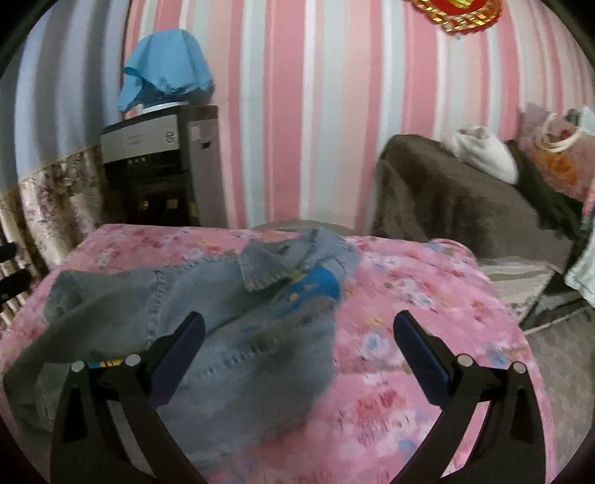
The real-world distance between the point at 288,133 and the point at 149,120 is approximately 49 cm.
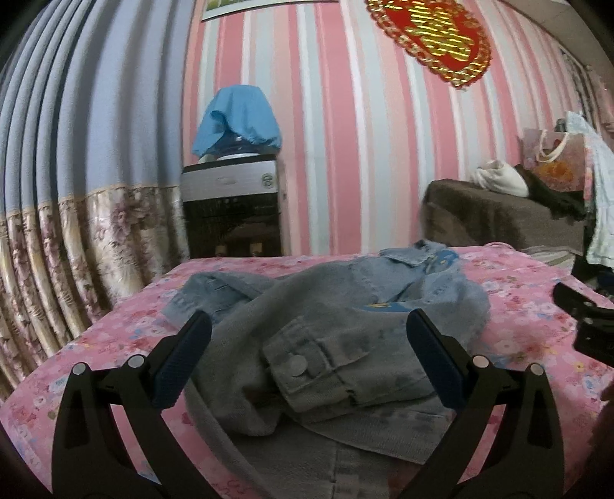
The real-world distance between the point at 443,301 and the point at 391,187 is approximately 83 cm.
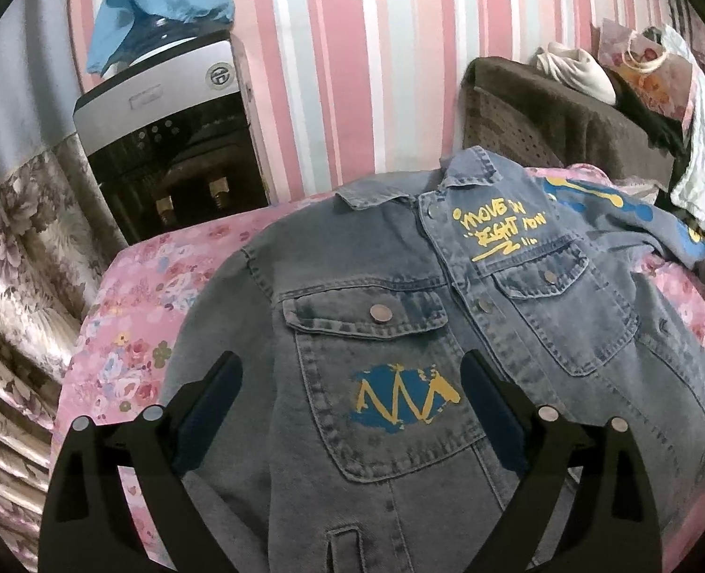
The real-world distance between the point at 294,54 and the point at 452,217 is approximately 67 cm.
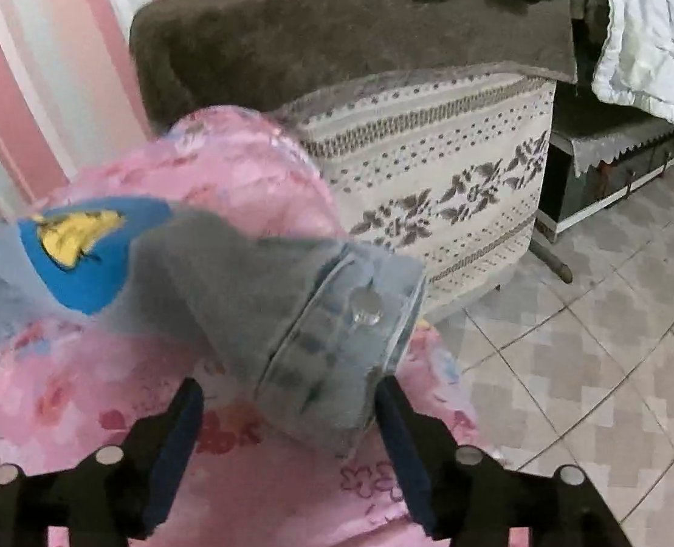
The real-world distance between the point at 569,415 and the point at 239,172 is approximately 93 cm.
